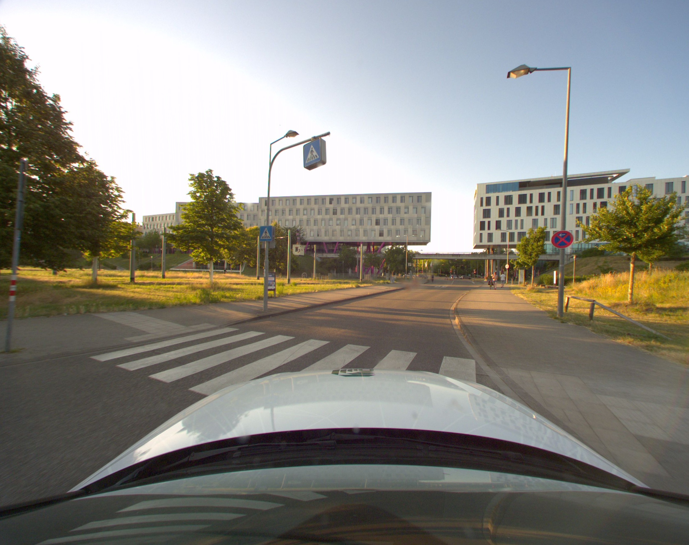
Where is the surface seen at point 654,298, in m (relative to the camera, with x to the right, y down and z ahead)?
(14.94, 1.35, 12.64)

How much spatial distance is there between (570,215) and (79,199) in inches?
3525

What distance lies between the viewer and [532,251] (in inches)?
876

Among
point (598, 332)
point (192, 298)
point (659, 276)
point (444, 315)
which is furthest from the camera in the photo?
point (659, 276)

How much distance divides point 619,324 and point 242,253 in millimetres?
47735

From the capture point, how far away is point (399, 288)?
89.1 ft

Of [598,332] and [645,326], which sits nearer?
[598,332]

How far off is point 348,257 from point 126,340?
2427 inches

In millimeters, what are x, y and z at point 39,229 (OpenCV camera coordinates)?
(-13025, -1716, 10828)

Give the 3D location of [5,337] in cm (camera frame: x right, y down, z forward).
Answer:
(-753, 143, 565)

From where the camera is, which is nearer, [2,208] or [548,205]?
[2,208]

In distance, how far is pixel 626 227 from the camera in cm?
1077

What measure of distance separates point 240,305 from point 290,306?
200cm

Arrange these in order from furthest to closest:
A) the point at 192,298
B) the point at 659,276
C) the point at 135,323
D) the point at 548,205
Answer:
the point at 548,205 > the point at 659,276 > the point at 192,298 > the point at 135,323

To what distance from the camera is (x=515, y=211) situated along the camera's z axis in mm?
71662

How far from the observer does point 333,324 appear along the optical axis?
7791 millimetres

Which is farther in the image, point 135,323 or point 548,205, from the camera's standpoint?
point 548,205

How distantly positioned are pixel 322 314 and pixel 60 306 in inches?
362

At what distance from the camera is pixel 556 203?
68.1 meters

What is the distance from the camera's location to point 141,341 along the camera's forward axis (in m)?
5.80

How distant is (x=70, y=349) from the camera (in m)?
5.08

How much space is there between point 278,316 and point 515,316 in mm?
8023

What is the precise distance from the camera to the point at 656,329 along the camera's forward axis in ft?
22.5
